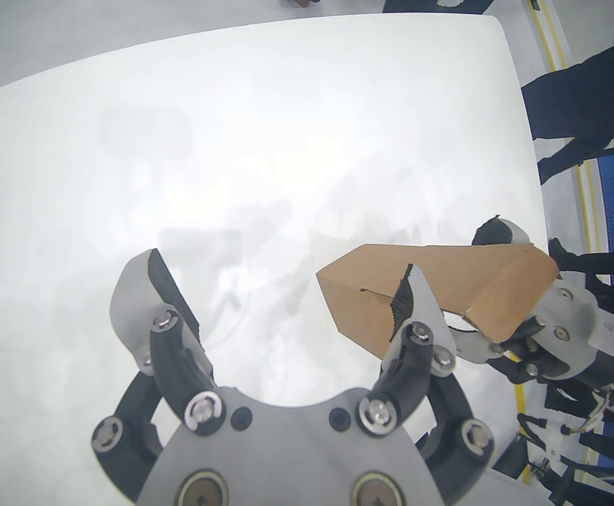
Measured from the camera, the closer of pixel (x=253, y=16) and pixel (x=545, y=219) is pixel (x=545, y=219).
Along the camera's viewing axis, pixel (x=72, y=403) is 0.171 m out.
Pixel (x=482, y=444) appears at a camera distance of 0.058 m.
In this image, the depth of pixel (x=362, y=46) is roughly 0.251 m.
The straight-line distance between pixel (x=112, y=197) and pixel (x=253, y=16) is 1.031 m.
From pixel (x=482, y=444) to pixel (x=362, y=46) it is 0.354 m.
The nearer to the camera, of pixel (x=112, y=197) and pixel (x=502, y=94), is pixel (x=112, y=197).
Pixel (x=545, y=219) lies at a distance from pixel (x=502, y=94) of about 0.286 m.
